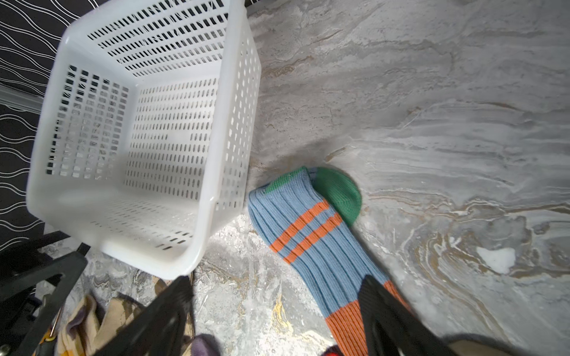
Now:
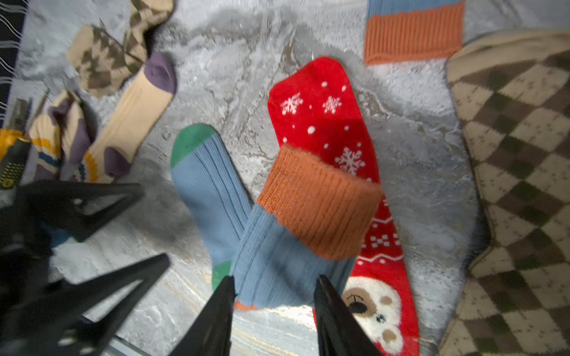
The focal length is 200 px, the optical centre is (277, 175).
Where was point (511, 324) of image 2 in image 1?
out of view
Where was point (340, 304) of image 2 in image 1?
on the gripper
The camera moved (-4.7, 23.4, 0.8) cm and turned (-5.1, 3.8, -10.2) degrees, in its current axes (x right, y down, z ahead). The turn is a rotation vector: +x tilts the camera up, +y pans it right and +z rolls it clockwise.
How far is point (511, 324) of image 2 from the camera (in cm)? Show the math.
In image 1: out of view, so can't triangulate
Estimated depth: about 13.4 cm
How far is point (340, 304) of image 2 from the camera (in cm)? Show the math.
In image 1: it moves with the camera, so can't triangulate
Estimated depth: about 7.4 cm
